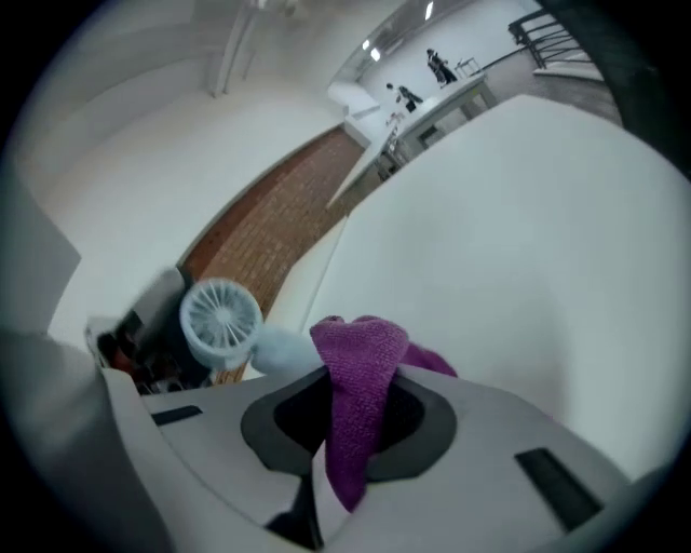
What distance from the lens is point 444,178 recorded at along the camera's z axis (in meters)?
0.230

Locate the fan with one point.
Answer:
(244, 329)

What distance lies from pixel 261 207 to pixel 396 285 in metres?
1.527

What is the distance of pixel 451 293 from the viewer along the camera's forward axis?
0.144 meters

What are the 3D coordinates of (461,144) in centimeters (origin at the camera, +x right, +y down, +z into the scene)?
(21.8, -26.8, 22.7)

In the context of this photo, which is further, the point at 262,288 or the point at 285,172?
the point at 285,172

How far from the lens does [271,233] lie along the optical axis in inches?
51.35

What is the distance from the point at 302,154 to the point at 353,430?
7.952 ft

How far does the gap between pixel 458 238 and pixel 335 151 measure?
109.80 inches

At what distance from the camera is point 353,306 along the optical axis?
26.9cm

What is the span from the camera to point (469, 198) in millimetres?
172

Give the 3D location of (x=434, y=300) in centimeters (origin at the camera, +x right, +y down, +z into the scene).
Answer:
(8.6, 2.1, 15.6)

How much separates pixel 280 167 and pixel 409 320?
6.567 feet

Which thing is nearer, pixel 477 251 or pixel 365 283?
pixel 477 251

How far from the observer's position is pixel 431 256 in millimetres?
186

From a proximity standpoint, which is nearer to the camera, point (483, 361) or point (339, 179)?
point (483, 361)

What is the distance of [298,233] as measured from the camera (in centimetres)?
147.0

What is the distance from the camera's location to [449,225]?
0.183 m

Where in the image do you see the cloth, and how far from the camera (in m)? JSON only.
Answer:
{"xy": [363, 378], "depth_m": 0.072}
